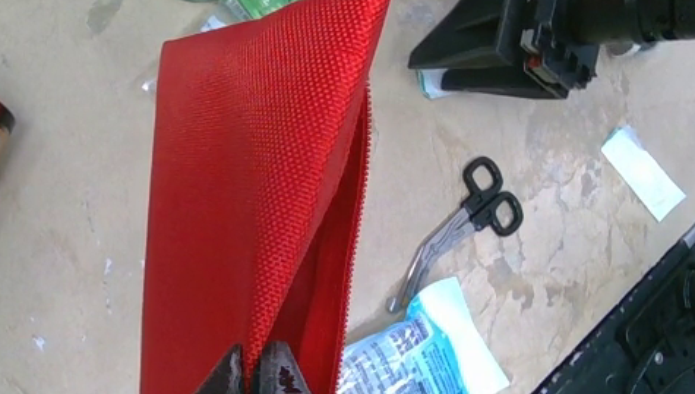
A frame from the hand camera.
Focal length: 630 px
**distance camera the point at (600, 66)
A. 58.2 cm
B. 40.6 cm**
A

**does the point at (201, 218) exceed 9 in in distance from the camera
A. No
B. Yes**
A

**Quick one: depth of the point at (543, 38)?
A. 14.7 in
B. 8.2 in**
A

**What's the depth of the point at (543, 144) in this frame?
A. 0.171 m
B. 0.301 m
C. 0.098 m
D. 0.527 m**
D

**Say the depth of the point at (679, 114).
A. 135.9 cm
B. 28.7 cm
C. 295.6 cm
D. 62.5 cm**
D

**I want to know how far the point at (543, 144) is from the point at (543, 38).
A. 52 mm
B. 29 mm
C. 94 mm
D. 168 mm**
D

